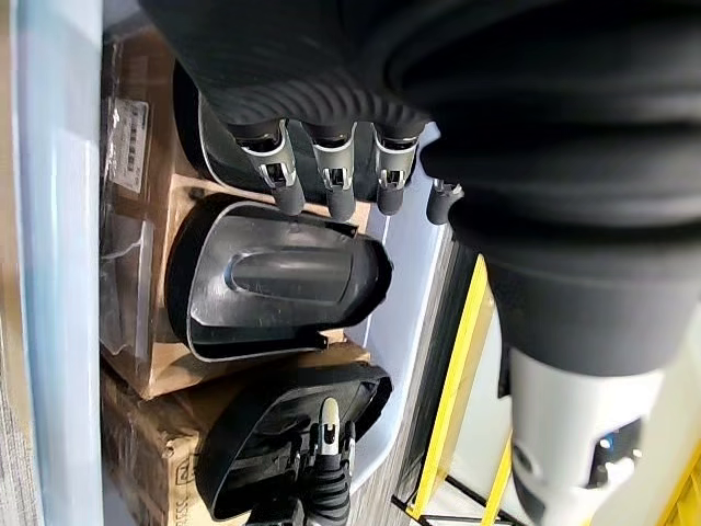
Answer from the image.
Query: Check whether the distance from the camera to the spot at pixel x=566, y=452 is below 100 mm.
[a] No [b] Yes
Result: [b] Yes
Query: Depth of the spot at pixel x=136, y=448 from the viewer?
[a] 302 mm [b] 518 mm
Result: [a] 302 mm
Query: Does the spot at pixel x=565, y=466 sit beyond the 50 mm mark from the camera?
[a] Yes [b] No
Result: [a] Yes
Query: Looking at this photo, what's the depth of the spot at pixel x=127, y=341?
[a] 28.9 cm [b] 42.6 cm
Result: [a] 28.9 cm
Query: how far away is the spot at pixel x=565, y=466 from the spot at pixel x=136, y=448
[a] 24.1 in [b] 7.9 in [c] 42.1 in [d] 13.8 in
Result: [d] 13.8 in
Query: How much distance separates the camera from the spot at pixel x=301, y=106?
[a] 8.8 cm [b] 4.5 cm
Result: [a] 8.8 cm
